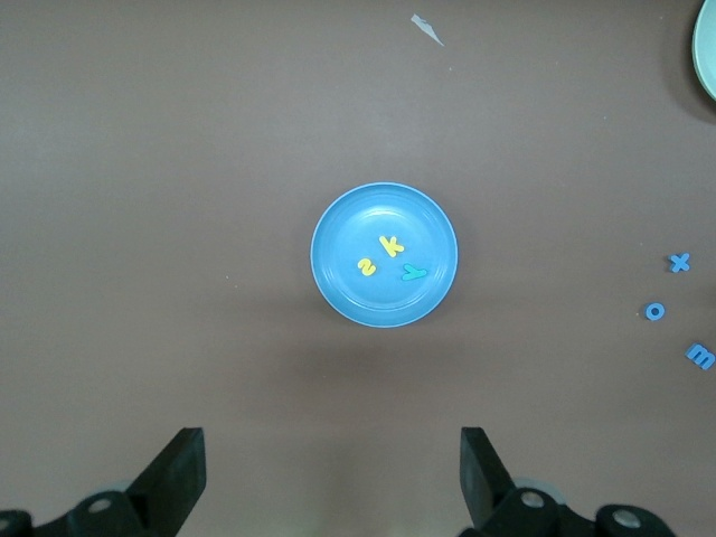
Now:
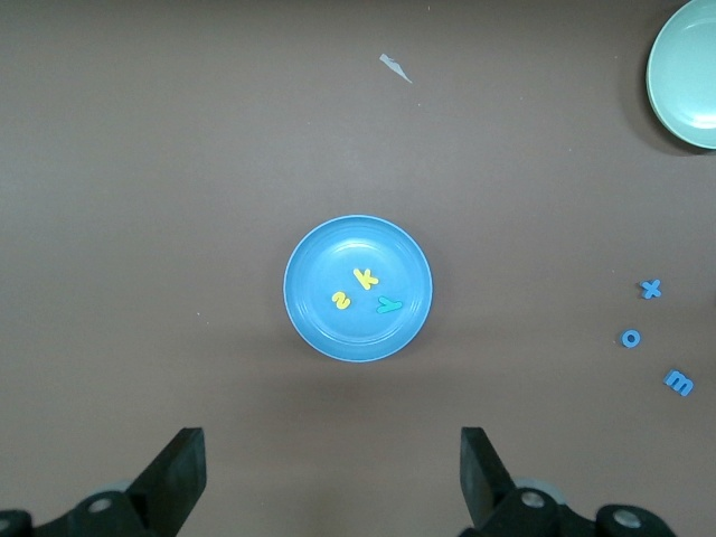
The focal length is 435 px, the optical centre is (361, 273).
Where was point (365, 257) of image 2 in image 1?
[391, 225]
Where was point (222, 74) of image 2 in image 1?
[250, 35]
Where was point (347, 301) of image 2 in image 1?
[372, 268]
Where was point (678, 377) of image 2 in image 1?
[700, 351]
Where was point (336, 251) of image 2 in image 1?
[362, 218]
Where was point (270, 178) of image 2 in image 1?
[298, 143]
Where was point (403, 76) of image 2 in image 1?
[435, 38]
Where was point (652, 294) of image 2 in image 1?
[680, 268]
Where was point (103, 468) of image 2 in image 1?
[138, 420]
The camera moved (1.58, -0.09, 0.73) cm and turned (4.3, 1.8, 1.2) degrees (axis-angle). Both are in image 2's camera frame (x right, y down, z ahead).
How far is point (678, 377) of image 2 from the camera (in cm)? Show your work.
Match in image 1: (700, 351)
Lens distortion: small
Corrected for the turn = (700, 351) rotated by (-4.3, -1.8, -1.2) degrees = (685, 376)
Shift in x = 685 - 678 = 7 px, too small to triangulate
Estimated depth ≈ 60.7 cm
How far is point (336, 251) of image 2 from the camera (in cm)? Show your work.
Match in image 1: (362, 218)
Lens distortion: small
Corrected for the turn = (362, 218) rotated by (-4.3, -1.8, -1.2) degrees = (348, 251)
Shift in x = 348 - 336 = 12 px
Pixels from centre = 348 - 361 = -13 px
Depth = (focal length * move right - pixels from centre * move ahead) / shift = (435 * 1.58 - (-13) * 0.73) / 12 = (687.3 - (-9.49)) / 12 = 696.79 / 12 = 58.1 cm
